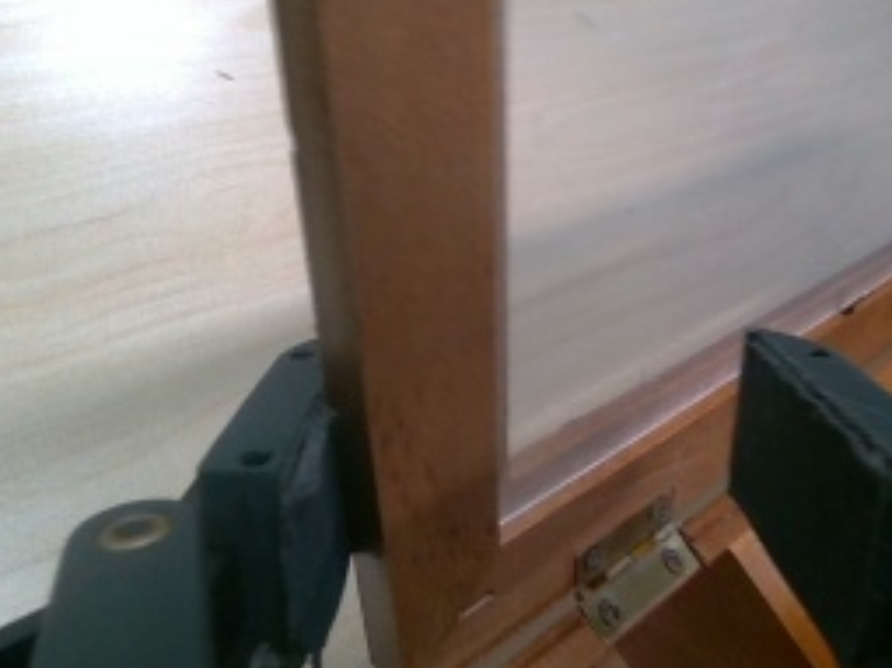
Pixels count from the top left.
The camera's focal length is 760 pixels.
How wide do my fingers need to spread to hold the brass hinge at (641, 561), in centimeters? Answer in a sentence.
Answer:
The real width of the brass hinge at (641, 561) is roughly 1.1 centimeters.
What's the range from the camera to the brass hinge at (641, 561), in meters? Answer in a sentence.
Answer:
The brass hinge at (641, 561) sits 0.109 meters from the camera.
